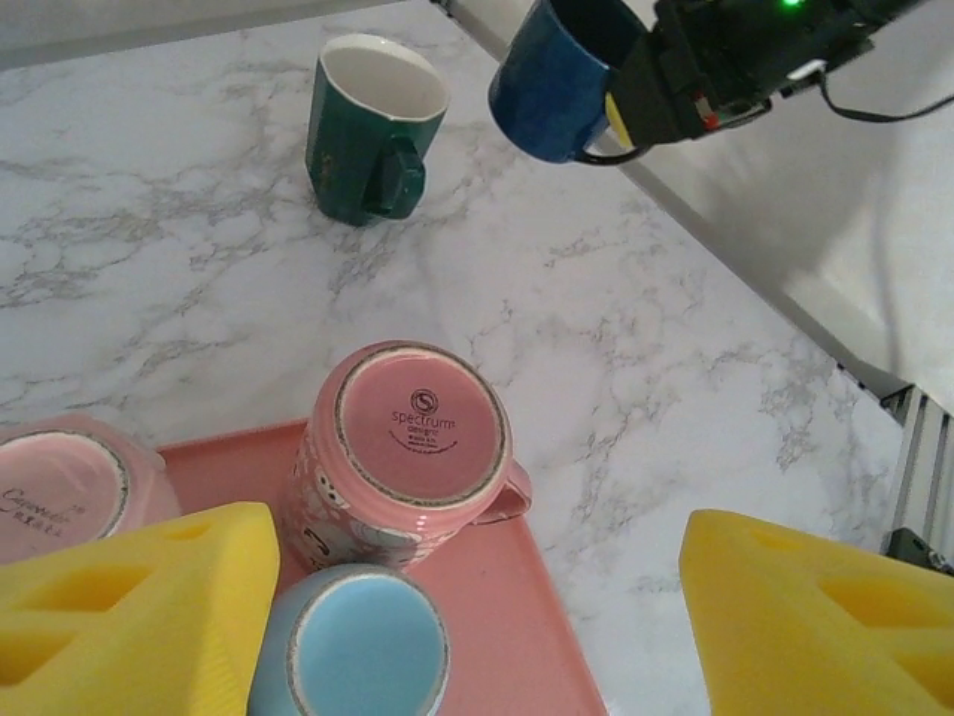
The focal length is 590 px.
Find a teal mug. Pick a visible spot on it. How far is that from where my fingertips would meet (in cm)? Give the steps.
Where the fingertips would meet: at (480, 537), depth ~ 9.5 cm
Teal mug: at (359, 134), depth ~ 36.1 cm
Forward = object depth - fingertip depth = 36.1 - 9.5 = 26.6 cm
Right of the fingertips ~ -7.2 cm
Down from the fingertips ~ -16.6 cm
Total distance = sqrt(forward**2 + right**2 + down**2) = sqrt(26.6**2 + (-7.2)**2 + (-16.6)**2) = 32.2 cm
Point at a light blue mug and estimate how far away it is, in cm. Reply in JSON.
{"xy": [365, 649], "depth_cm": 20.1}
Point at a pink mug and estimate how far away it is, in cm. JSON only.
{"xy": [410, 455], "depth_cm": 23.3}
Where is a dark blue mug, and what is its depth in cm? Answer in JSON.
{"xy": [550, 82], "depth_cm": 35.8}
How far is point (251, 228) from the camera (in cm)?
40.7
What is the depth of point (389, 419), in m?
0.238
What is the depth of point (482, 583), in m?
0.334
